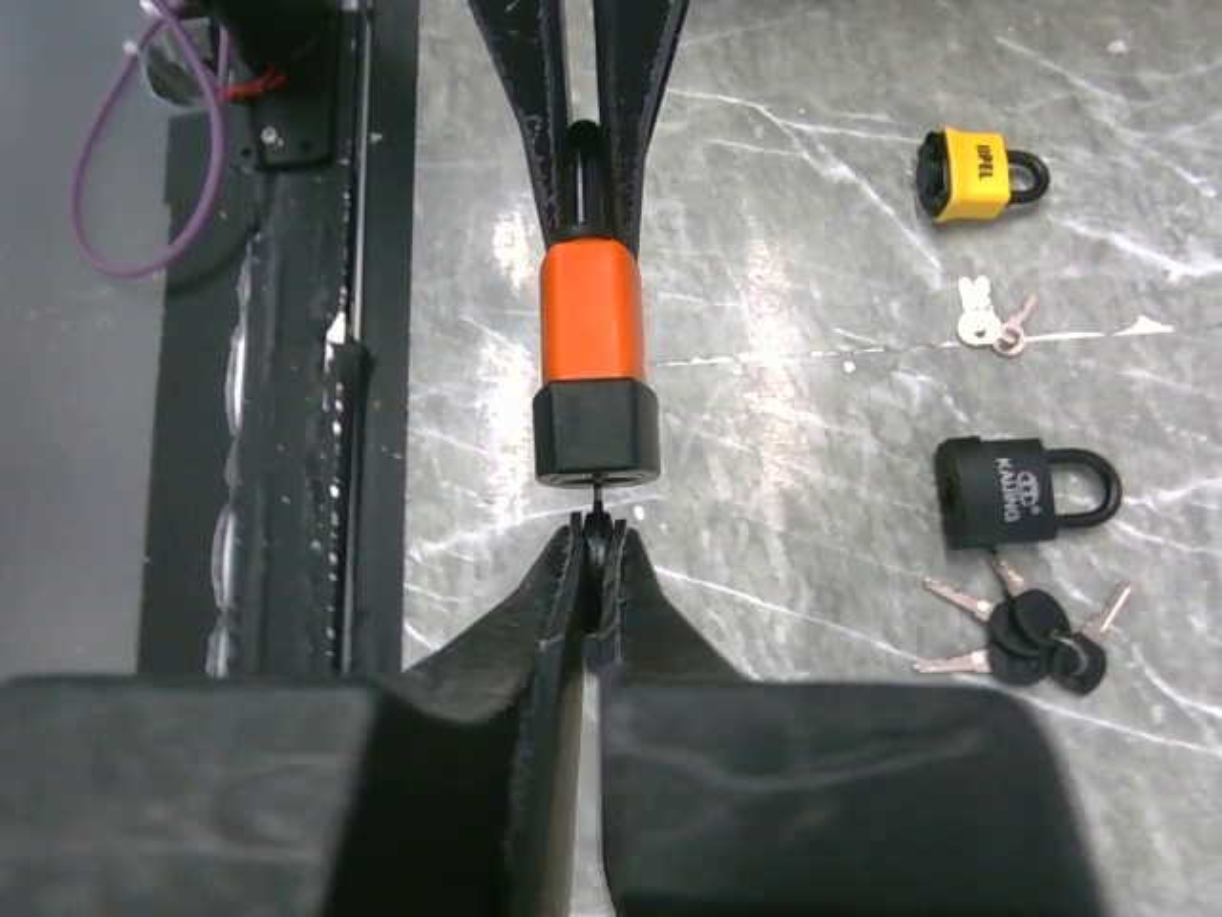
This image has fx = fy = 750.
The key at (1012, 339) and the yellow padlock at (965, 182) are 0.09 metres apart.
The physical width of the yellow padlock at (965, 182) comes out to 0.05 metres.
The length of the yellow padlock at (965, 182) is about 0.07 metres.
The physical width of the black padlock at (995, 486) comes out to 0.05 metres.
